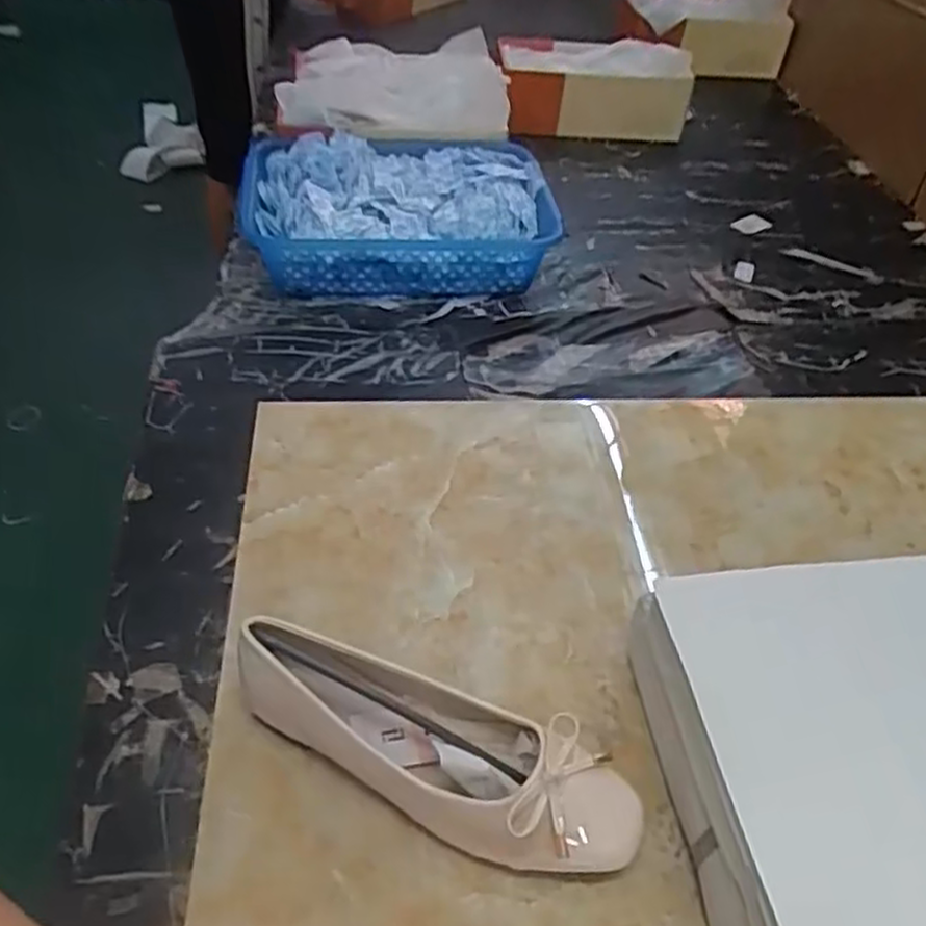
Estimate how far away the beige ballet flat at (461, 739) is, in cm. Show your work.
Endpoints: (246, 695), (644, 825)
Actual size: about 23.9 cm
Apparent size = sqrt((644 - 246)^2 + (825 - 695)^2) = 419 px
Focal length: about 810 px
Depth = focal length * actual size / apparent size = 810 * 23.9 / 419 = 46.2 cm
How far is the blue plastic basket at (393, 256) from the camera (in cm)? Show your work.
Endpoints: (237, 216), (561, 216)
Actual size: about 37.0 cm
Apparent size = 561 - 237 = 324 px
Depth = focal length * actual size / apparent size = 810 * 37.0 / 324 = 92.5 cm
